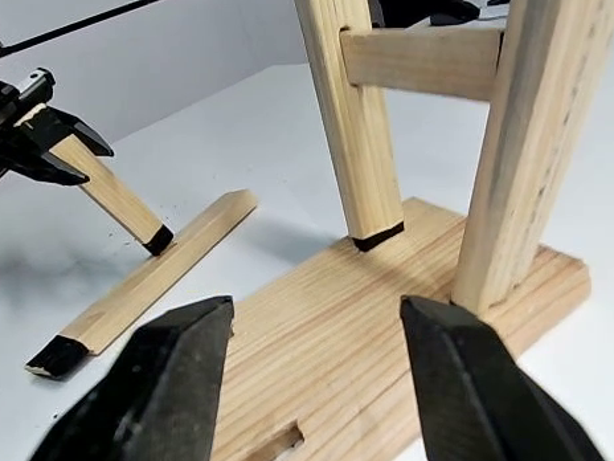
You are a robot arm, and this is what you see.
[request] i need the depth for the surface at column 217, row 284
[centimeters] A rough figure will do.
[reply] 33
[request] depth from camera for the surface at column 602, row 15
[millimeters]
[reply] 117
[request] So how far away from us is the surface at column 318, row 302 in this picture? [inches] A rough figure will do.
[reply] 9
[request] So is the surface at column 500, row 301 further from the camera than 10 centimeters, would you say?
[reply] Yes
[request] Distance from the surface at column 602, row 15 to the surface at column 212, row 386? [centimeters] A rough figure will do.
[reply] 14
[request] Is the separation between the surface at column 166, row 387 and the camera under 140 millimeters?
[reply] Yes
